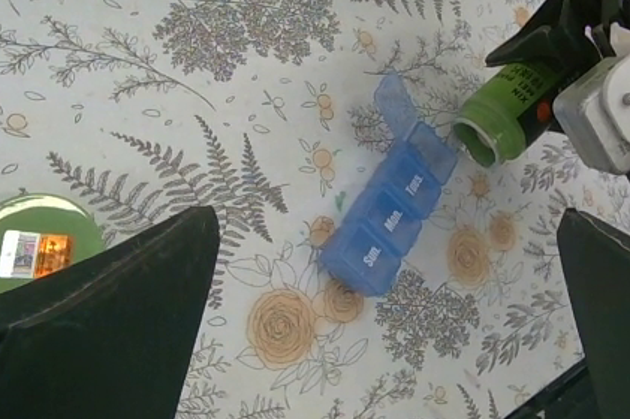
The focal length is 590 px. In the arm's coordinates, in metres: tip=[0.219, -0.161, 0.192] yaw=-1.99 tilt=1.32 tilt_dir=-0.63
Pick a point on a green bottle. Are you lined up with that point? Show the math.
Green bottle: pixel (506, 115)
Where the gripper would land if lowered straight down: (159, 292)
Error right in the image ≈ 0.164 m
Error up in the image ≈ 0.111 m
Image right, in the arm's axes = (cos(yaw), sin(yaw)) = (cos(-1.99), sin(-1.99)) = (-0.407, -0.913)
Image up, in the arm's axes = (-sin(yaw), cos(yaw)) = (0.913, -0.407)
Move = error right × image right + error up × image up = 0.164 × (-0.407, -0.913) + 0.111 × (0.913, -0.407) = (0.035, -0.195) m
Goal = tip + move = (0.219, -0.161) + (0.035, -0.195) = (0.254, -0.356) m
Length of the move = √(0.035² + (-0.195)²) = 0.198 m
Lined up (within 0.02 m)? 0.198 ≥ 0.02, so no
